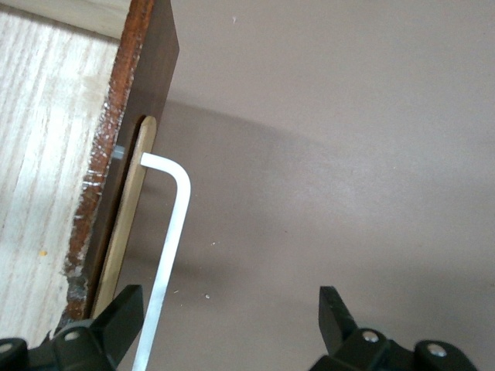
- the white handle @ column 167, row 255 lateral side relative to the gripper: left
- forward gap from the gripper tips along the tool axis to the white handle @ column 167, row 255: 8 cm
